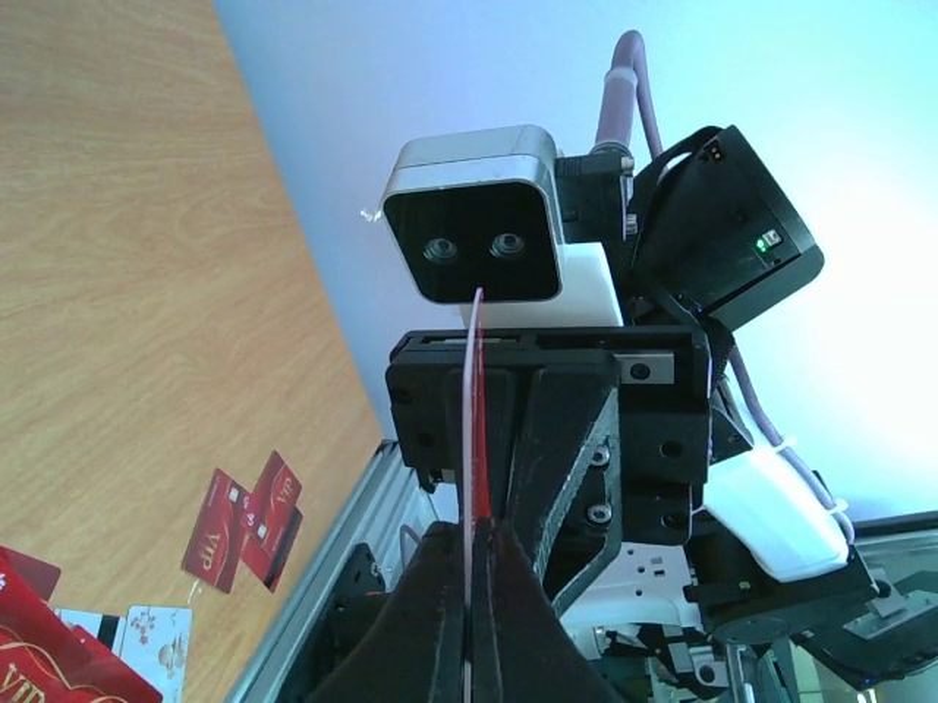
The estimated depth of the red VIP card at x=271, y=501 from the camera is 52 centimeters.
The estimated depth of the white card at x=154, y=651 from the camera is 37 centimeters.
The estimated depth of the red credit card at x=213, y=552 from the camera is 44 centimeters.
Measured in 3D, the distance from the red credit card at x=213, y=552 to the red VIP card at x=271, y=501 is 9 centimeters.
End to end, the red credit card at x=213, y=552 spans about 8 centimeters.
